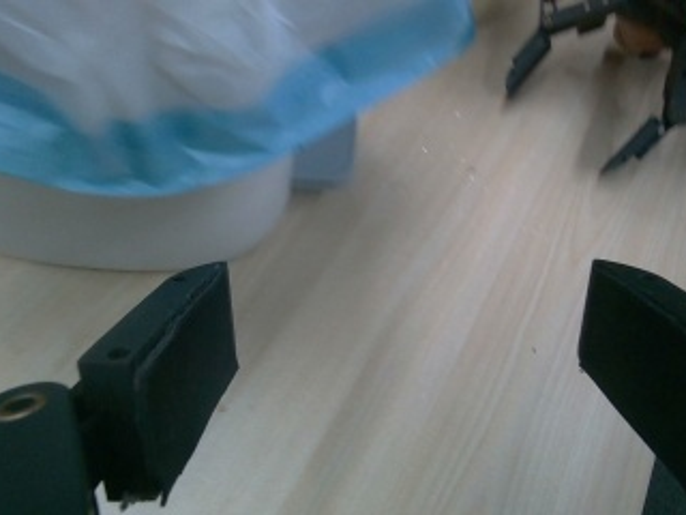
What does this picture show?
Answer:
A close view of a light wood-grain surface between two black gripper fingers, with a pale rounded container draped in white and blue plastic at the upper left and some black mechanical parts at the upper right.
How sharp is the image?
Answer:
The image is rather soft and slightly blurry.
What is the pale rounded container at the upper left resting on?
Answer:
It is resting on a light wood-grain surface.
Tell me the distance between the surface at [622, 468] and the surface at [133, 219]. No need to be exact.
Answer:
25 cm.
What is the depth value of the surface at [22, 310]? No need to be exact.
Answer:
22 cm.
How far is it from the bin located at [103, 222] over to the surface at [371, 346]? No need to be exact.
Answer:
13 cm.
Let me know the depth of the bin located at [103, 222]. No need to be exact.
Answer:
19 cm.
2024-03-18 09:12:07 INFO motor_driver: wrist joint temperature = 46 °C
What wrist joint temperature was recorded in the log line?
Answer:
The recorded wrist joint temperature was 46 °C.
